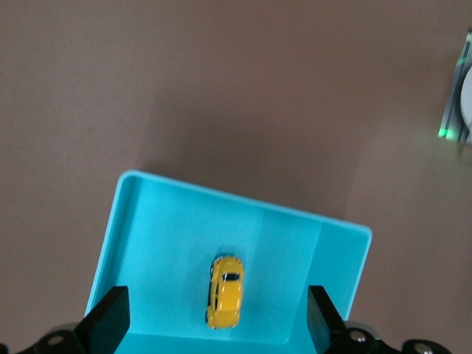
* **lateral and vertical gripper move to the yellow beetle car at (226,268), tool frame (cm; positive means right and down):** (-1, 8)
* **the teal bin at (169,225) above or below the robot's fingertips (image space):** above
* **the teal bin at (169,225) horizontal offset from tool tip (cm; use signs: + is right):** -8
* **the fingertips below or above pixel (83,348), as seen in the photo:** above
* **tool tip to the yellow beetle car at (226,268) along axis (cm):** 24
